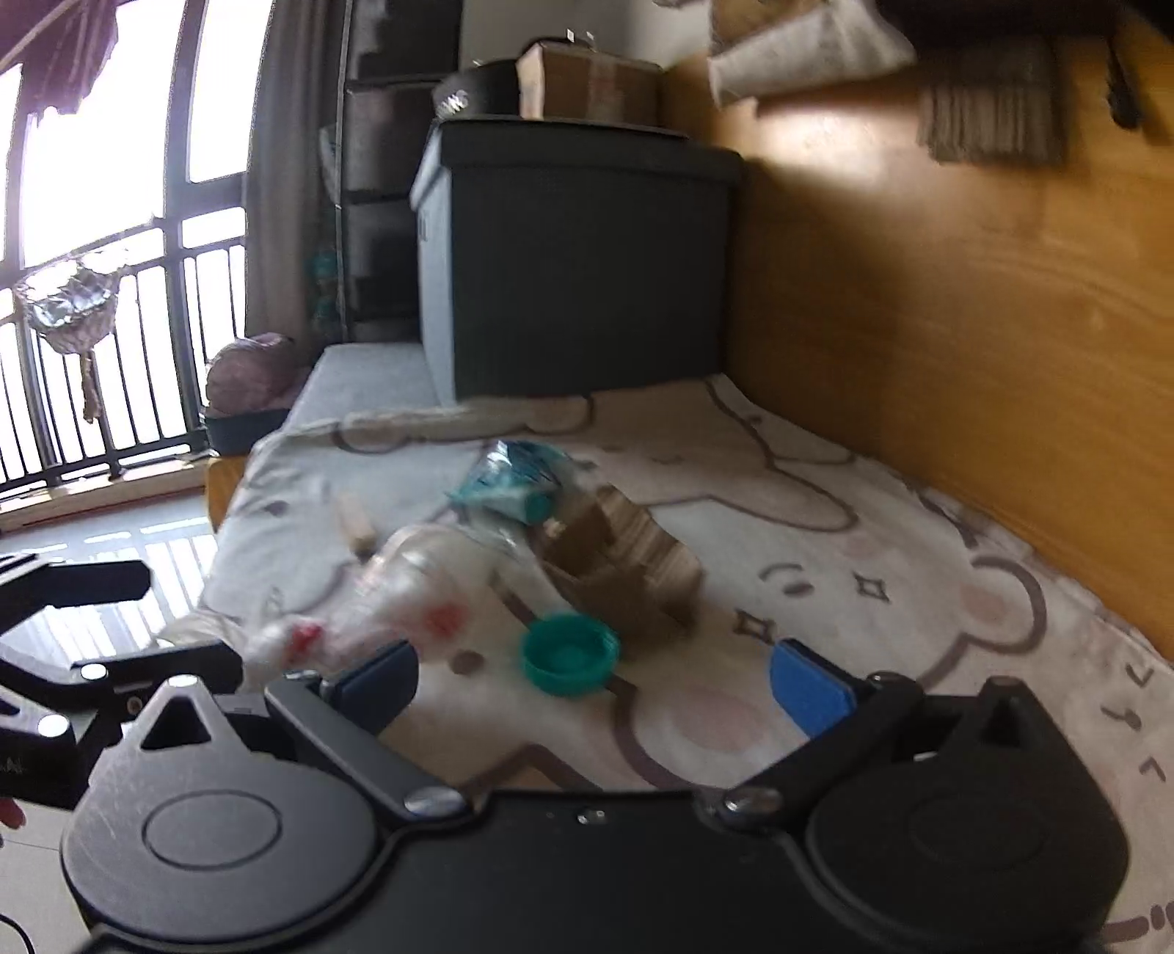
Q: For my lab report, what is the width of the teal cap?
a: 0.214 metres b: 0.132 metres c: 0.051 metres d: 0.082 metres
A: c
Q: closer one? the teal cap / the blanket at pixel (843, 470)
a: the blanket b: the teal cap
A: b
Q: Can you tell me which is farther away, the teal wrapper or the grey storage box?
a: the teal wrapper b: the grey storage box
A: b
